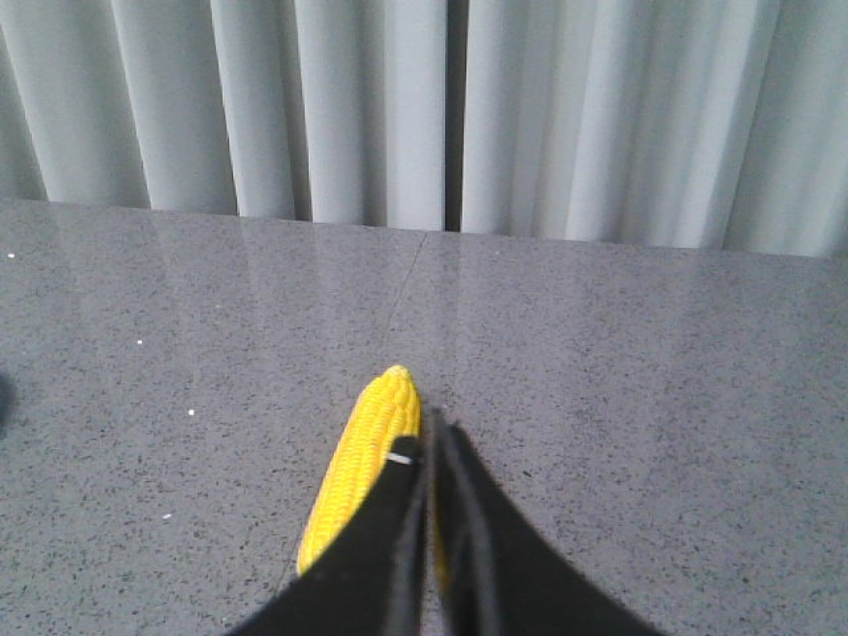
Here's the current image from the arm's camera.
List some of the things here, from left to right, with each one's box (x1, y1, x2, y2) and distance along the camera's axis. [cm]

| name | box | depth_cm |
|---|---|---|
| white curtain | [0, 0, 848, 256] | 64.3 |
| yellow corn cob | [297, 366, 420, 574] | 38.9 |

